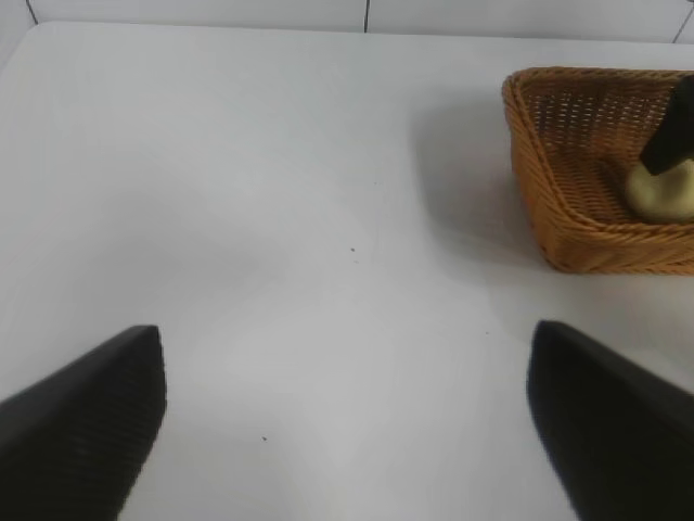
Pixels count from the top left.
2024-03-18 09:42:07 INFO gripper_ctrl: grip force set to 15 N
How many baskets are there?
There is one basket.
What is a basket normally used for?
Holding or carrying things
For point <426, 322> and point <577, 180>, whose distance to the camera is larger?
Point <577, 180>.
how far away is point <407, 305> from the camera in this shot
Roughly 435 millimeters.
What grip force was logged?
The logged grip force was 15 N.
depth check: point <61, 275> beyond point <34, 442>?
Yes.
Range to the basket at <521, 131>?
Roughly 451 millimeters.
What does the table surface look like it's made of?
It looks like a smooth, white laminate or plastic.
